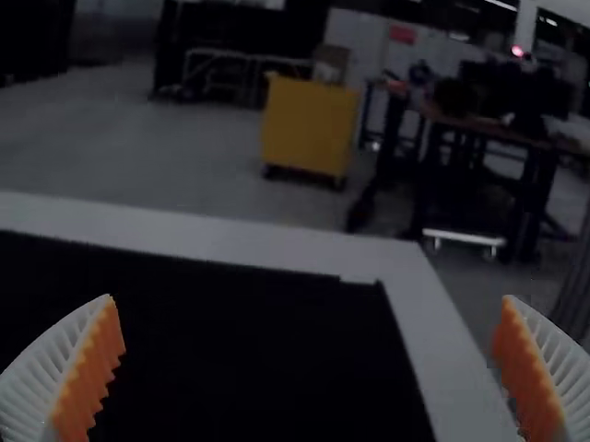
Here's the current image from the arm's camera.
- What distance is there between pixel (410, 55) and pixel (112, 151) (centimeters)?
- Roughly 296.5cm.
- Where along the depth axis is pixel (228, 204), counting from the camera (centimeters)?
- I'd estimate 289.6cm.
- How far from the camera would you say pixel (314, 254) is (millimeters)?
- That's 1002mm.
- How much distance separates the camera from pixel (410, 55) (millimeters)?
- I'd estimate 4672mm.
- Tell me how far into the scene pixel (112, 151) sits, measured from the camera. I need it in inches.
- About 140.8in.
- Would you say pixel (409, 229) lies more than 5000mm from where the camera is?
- no
